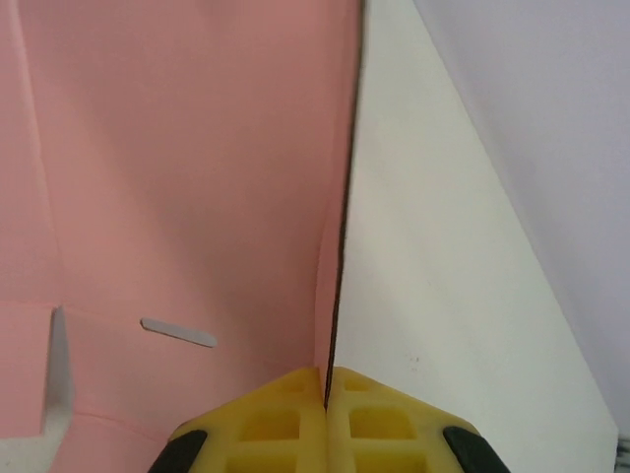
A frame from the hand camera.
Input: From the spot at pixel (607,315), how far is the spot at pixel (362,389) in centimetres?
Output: 51.3 cm
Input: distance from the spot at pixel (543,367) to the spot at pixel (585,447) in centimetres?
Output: 11.8 cm
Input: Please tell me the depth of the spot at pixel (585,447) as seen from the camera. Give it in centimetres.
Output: 43.8 cm
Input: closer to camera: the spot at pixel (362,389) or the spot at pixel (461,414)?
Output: the spot at pixel (362,389)
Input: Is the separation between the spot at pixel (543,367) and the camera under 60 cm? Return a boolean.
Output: true
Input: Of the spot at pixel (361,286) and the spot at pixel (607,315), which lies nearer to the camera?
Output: the spot at pixel (361,286)
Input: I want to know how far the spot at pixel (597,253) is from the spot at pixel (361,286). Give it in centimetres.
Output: 33.4 cm
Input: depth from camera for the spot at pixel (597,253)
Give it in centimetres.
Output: 43.6 cm
